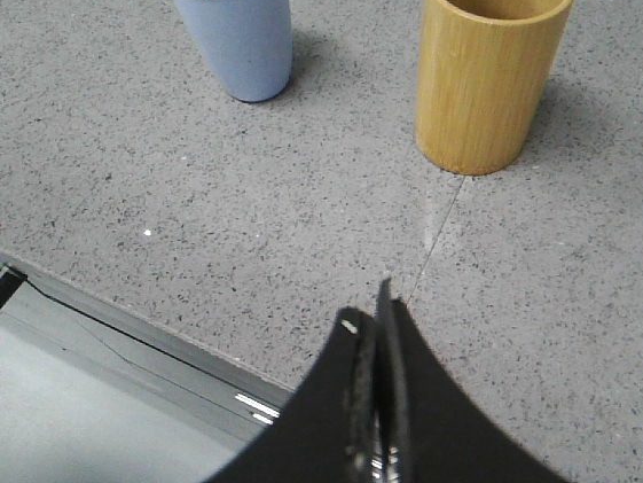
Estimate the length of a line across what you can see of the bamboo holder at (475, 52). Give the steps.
True size ≈ 7.6 cm
Edge pixels: (419, 49), (553, 58)
Apparent size = sqrt((553 - 419)^2 + (58 - 49)^2) = 134 px
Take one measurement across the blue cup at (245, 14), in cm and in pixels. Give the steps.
True size ≈ 7.0 cm
Edge pixels: (183, 22), (289, 10)
Apparent size = sqrt((289 - 183)^2 + (22 - 10)^2) = 107 px
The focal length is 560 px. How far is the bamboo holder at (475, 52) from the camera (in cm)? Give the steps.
Distance from the camera = focal length * true size / apparent size = 560 * 7.6 / 134 = 31.8 cm
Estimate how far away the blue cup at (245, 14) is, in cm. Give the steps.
Distance from the camera = focal length * true size / apparent size = 560 * 7.0 / 107 = 36.6 cm
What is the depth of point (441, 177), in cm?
39.2
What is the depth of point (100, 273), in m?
0.359
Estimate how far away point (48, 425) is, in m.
1.070
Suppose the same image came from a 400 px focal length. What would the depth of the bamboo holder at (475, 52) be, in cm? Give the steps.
Distance from the camera = focal length * true size / apparent size = 400 * 7.6 / 134 = 22.7 cm
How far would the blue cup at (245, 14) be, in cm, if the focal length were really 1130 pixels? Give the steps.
Distance from the camera = focal length * true size / apparent size = 1130 * 7.0 / 107 = 73.9 cm
